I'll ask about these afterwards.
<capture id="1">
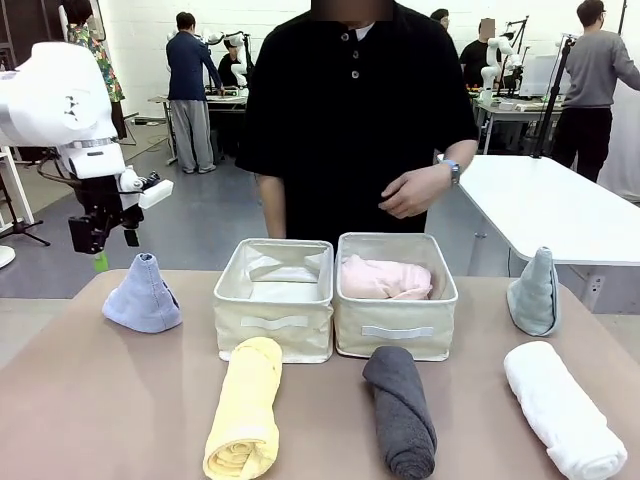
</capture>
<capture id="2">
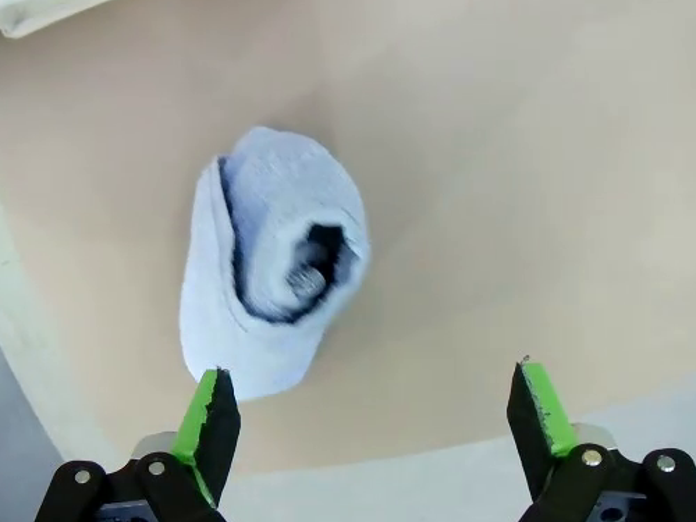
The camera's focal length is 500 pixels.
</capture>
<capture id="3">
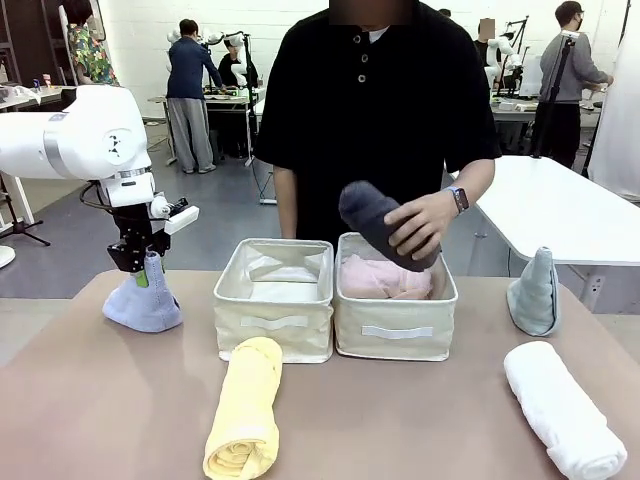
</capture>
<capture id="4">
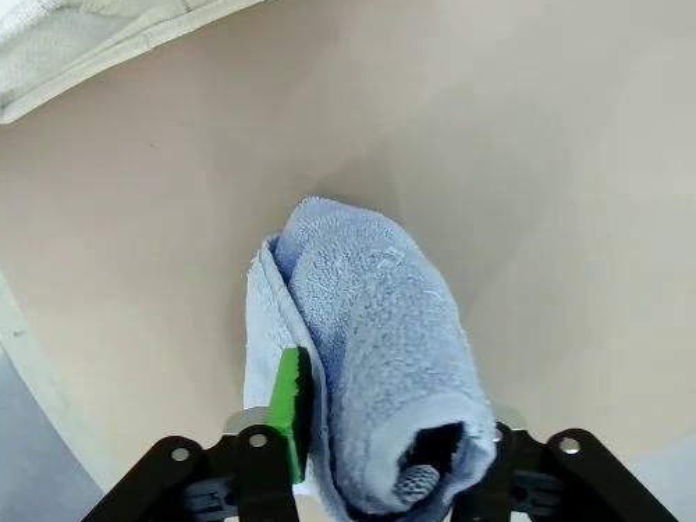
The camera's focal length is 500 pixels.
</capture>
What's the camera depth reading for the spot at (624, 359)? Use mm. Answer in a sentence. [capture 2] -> The camera sees the spot at (624, 359) at a depth of 373 millimeters.
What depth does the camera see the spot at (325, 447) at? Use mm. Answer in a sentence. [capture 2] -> Relative to the camera, the spot at (325, 447) sits at a depth of 405 millimeters.
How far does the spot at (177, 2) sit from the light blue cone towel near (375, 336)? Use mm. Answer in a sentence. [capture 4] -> The straight-line distance between the light blue cone towel near (375, 336) and the spot at (177, 2) is 190 millimeters.
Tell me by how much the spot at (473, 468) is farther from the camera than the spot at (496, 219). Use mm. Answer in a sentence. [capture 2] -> Depth-wise, the spot at (473, 468) exceeds the spot at (496, 219) by 1227 millimeters.
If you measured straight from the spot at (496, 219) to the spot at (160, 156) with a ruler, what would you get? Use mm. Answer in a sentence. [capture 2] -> From the spot at (496, 219) to the spot at (160, 156) it is 225 millimeters.
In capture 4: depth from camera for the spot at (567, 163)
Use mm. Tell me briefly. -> The camera depth at the spot at (567, 163) is 256 millimeters.
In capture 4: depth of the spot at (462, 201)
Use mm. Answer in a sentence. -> The estimated depth of the spot at (462, 201) from the camera is 265 millimeters.
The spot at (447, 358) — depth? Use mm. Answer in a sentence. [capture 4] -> The z-distance from the camera to the spot at (447, 358) is 113 millimeters.
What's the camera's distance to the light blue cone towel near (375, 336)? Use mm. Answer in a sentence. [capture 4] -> The light blue cone towel near (375, 336) sits 125 millimeters from the camera.
